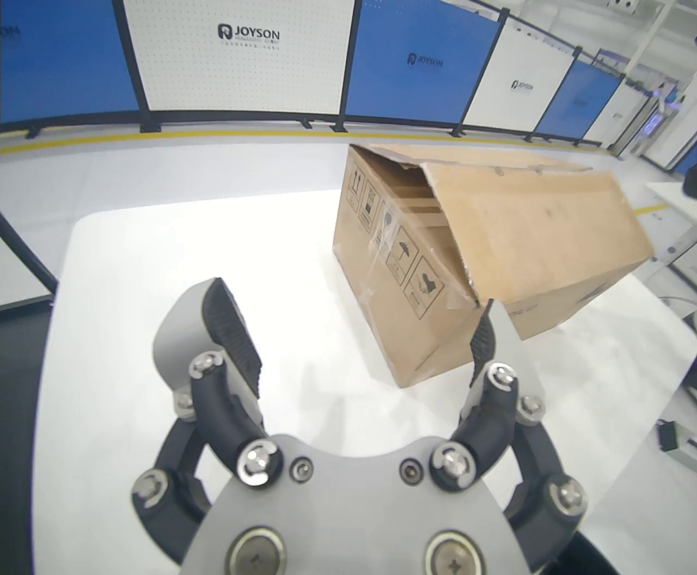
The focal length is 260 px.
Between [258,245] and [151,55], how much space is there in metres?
2.066

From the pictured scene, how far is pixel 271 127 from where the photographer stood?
2.076 m

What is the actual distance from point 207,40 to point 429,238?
2.270 metres

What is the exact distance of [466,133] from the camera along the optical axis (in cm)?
297.3

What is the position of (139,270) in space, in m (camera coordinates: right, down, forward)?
(-0.279, -0.021, 0.323)

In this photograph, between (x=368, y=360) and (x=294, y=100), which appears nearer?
(x=368, y=360)

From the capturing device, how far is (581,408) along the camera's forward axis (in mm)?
320

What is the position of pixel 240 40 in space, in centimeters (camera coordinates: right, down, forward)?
(-76.5, -163.3, 161.2)

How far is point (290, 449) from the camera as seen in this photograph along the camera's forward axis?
0.205 feet

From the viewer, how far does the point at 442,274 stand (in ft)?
0.641

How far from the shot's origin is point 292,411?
0.261m

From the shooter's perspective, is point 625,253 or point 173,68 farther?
point 173,68

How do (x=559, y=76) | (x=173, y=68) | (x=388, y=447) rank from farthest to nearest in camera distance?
(x=559, y=76), (x=173, y=68), (x=388, y=447)

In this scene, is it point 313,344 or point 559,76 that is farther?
point 559,76

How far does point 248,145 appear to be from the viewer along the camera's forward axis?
181.6 cm

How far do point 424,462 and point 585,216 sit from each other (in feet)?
1.036

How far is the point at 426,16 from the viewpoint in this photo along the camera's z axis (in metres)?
1.901

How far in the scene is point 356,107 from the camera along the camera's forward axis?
230.9cm

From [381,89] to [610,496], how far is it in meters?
2.822

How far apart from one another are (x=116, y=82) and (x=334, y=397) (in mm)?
2293

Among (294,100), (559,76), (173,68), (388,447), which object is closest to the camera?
(388,447)

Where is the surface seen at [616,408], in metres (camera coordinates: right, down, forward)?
(0.359, 0.167, 0.329)

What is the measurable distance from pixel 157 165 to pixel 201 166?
0.796 feet
